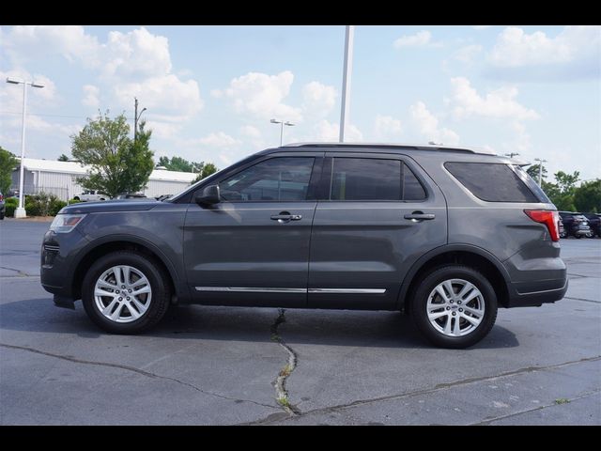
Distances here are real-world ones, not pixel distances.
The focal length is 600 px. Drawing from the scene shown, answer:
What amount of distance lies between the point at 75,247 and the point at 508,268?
422 cm

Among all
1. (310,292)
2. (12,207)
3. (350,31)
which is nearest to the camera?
(310,292)

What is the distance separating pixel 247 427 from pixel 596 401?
2588mm

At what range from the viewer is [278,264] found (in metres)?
5.76

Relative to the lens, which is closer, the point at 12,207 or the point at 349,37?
the point at 349,37

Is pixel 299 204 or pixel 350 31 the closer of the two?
pixel 299 204

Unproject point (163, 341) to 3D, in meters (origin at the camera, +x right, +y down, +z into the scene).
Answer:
(-1.31, 1.12, 5.79)

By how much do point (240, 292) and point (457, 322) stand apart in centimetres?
210

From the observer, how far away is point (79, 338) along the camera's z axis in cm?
579

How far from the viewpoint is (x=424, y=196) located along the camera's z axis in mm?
5848

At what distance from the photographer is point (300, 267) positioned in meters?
5.75

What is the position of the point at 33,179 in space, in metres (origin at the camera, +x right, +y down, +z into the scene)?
(-29.95, -5.11, 67.50)

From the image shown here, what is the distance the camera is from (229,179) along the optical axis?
5973mm

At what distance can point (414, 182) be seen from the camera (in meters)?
5.90

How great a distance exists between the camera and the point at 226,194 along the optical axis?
5.97 m

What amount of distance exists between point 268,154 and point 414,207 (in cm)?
153

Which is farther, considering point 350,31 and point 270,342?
point 350,31

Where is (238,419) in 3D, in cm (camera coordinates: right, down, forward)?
(-40, 124, 384)

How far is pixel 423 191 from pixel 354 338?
5.43 feet

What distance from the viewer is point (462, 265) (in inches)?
232

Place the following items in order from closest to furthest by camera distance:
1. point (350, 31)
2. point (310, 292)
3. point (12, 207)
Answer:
point (310, 292) → point (350, 31) → point (12, 207)

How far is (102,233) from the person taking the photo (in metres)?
5.92

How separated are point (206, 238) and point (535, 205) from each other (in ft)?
10.5
